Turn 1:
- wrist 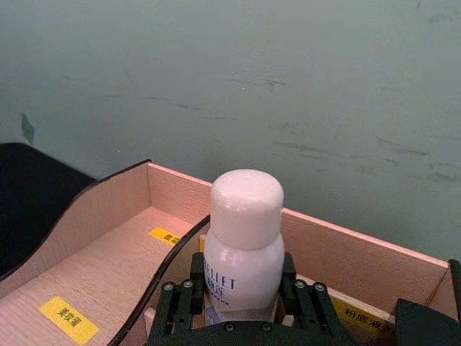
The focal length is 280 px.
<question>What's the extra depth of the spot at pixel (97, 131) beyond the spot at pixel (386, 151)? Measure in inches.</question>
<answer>9.6 inches.</answer>
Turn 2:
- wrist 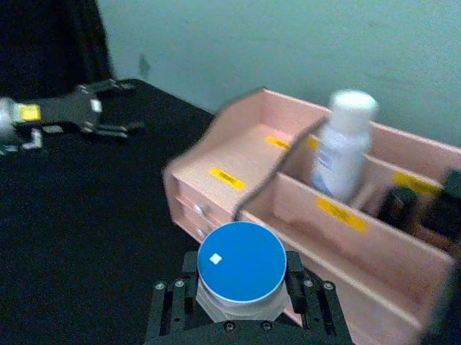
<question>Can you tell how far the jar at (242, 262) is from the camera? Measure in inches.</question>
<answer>5.9 inches.</answer>
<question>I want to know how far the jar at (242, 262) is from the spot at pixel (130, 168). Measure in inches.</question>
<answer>15.3 inches.</answer>
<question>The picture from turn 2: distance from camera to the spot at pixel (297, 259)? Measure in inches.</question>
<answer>5.9 inches.</answer>
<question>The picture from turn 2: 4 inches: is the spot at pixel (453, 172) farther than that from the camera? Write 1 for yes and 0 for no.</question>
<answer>1</answer>
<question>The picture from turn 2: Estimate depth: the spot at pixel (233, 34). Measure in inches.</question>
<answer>20.2 inches.</answer>
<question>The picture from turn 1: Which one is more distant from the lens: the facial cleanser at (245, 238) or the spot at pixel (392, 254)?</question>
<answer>The spot at pixel (392, 254).</answer>
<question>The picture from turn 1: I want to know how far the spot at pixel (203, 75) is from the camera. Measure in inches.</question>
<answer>12.7 inches.</answer>
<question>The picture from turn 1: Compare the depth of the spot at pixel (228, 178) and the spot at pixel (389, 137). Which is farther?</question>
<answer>The spot at pixel (389, 137).</answer>
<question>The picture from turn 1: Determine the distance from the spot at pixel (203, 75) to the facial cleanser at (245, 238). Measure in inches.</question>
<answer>9.7 inches.</answer>
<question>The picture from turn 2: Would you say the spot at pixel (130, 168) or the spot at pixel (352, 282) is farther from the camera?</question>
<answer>The spot at pixel (130, 168).</answer>
